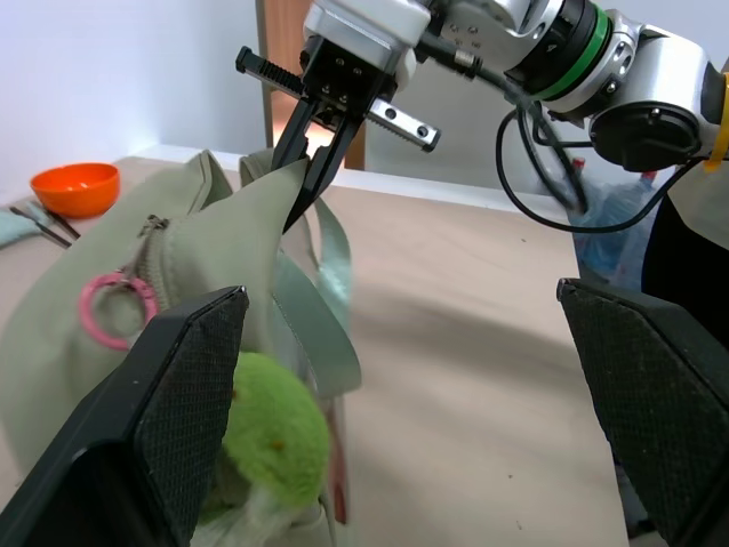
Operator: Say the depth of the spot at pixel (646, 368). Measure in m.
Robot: 0.072
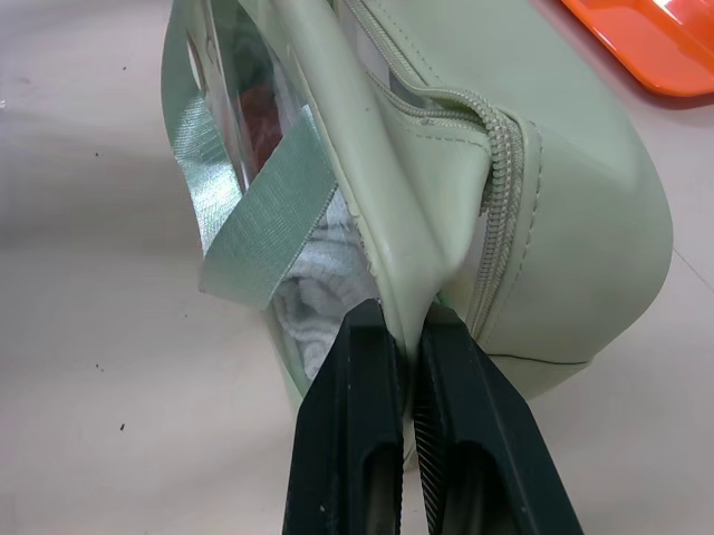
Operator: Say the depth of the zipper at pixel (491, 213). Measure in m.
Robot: 0.086
